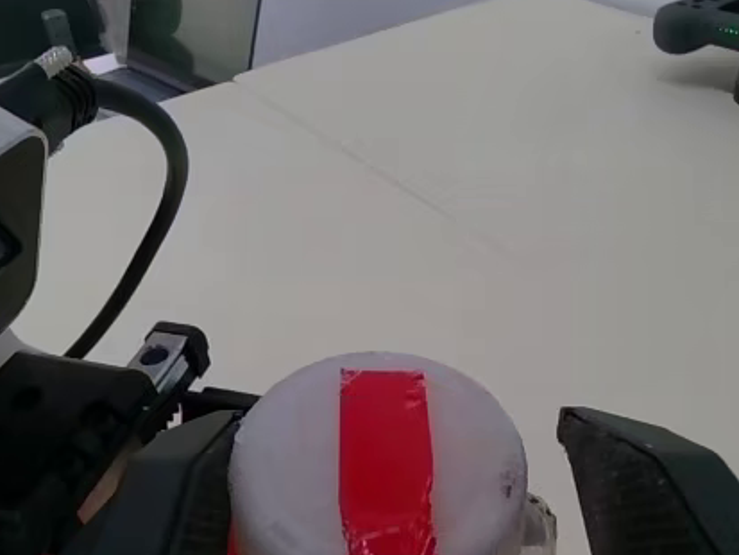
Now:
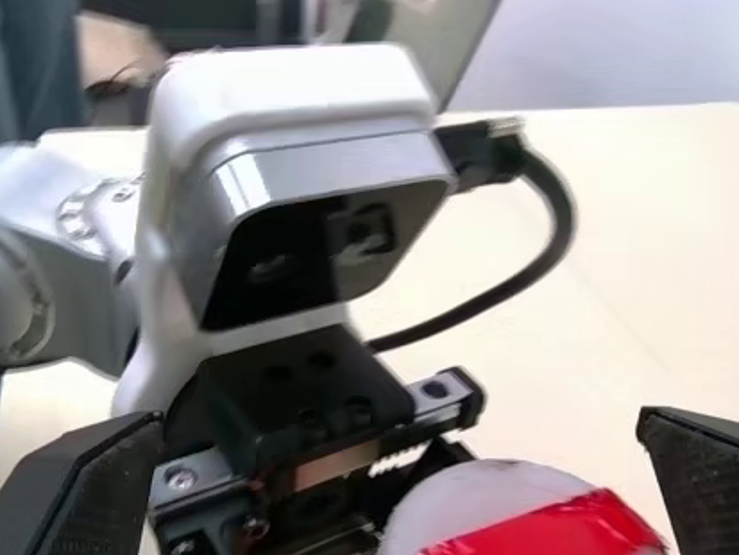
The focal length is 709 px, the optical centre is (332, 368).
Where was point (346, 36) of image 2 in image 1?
[129, 26]
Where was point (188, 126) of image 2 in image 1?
out of view
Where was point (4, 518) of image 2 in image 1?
on the gripper
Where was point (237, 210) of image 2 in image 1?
moved
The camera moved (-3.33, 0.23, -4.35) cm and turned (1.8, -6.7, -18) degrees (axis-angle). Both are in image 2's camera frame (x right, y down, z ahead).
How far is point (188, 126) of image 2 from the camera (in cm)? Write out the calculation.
In image 1: out of view, so can't triangulate
Depth by eye ≈ 9.8 cm
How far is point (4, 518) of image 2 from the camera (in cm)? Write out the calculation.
In image 1: it moves with the camera, so can't triangulate
Depth by eye ≈ 7.0 cm
